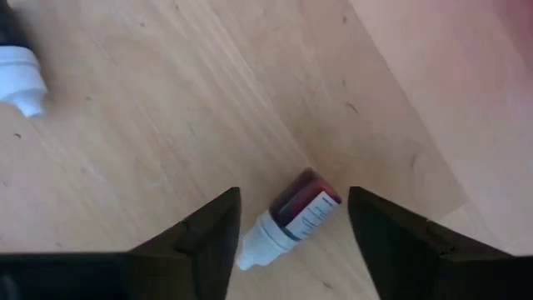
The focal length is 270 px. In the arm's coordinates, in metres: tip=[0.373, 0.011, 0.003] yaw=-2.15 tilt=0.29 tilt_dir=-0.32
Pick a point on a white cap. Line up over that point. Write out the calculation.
White cap: pixel (265, 242)
Going straight down, the gripper lands at: (294, 198)
Error right in the picture ≈ -0.010 m
Error up in the picture ≈ -0.015 m
Picture right, in the arm's axes = (cos(yaw), sin(yaw)) = (cos(-2.15), sin(-2.15)) = (-0.547, -0.837)
Picture up, in the arm's axes = (-sin(yaw), cos(yaw)) = (0.837, -0.547)
Move = error right × picture right + error up × picture up = -0.010 × (-0.547, -0.837) + (-0.015) × (0.837, -0.547) = (-0.007, 0.017) m
Target = tip + move = (0.373, 0.011) + (-0.007, 0.017) = (0.366, 0.028) m
Distance to move = √((-0.007)² + 0.017²) = 0.018 m
Lined up before moving (within 0.02 m)? 0.018 < 0.02, so yes
